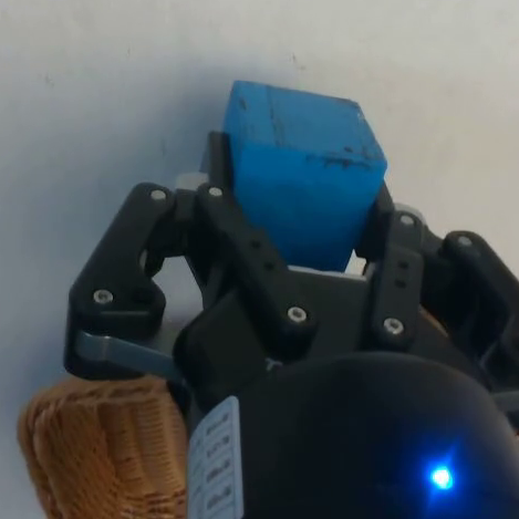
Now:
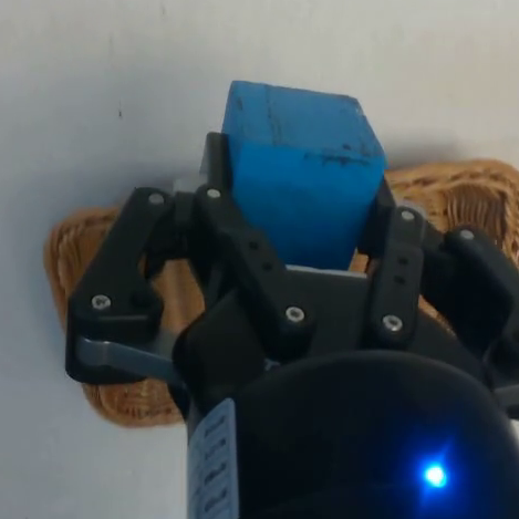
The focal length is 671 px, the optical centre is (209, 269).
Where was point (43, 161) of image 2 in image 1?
[19, 304]
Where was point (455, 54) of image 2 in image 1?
[509, 192]
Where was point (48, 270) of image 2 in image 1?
[22, 448]
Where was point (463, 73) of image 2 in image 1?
[516, 211]
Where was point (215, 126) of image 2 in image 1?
hidden
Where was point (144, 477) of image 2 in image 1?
out of view
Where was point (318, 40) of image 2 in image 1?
hidden
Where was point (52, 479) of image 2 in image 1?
out of view
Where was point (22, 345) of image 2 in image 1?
out of view
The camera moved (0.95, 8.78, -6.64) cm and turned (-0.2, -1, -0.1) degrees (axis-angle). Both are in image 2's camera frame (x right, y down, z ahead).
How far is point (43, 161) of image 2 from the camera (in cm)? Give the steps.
In image 1: (19, 304)
Lens distortion: small
Corrected for the turn = (19, 304) rotated by (0.2, 1, 0.1) degrees = (32, 301)
Disparity in y = 301 - 161 = 140 px
Pixels from centre = 301 - 269 = 32 px
Depth = (focal length * move down - pixels from centre * move ahead) / disparity = (671 * 8.78 - 32 * (-6.64)) / 140 = (5891.38 - (-212.48)) / 140 = 6103.86 / 140 = 43.6 cm
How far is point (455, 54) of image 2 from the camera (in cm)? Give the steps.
In image 1: (509, 192)
Lens distortion: small
Corrected for the turn = (509, 192) rotated by (0.2, 1, 0.1) degrees = (523, 190)
Disparity in y = 190 - 54 = 136 px
Pixels from centre = 190 - 269 = -79 px
Depth = (focal length * move down - pixels from centre * move ahead) / disparity = (671 * 8.78 - (-79) * (-6.64)) / 136 = (5891.38 - 524.56) / 136 = 5366.82 / 136 = 39.5 cm
